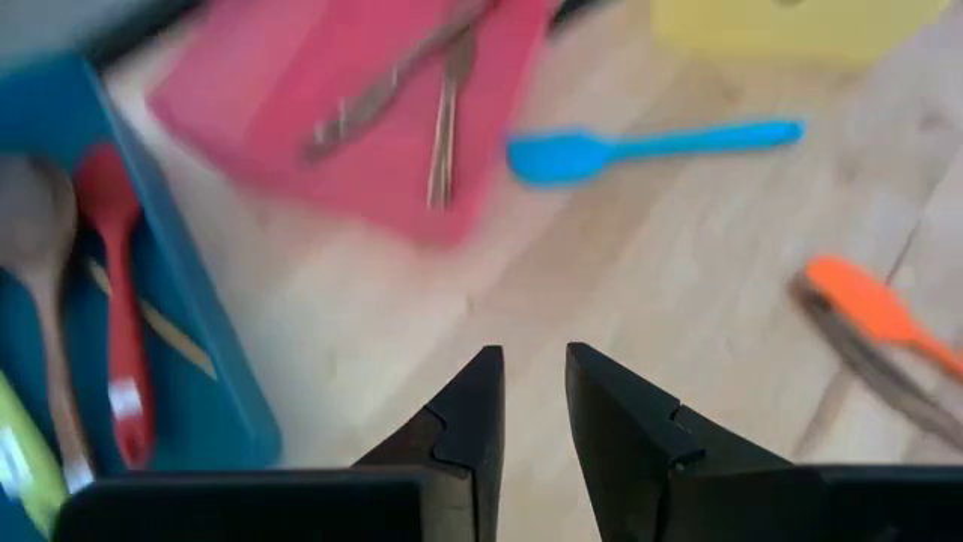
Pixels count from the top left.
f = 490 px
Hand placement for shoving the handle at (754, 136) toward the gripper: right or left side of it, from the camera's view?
right
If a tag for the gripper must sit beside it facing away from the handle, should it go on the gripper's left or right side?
left
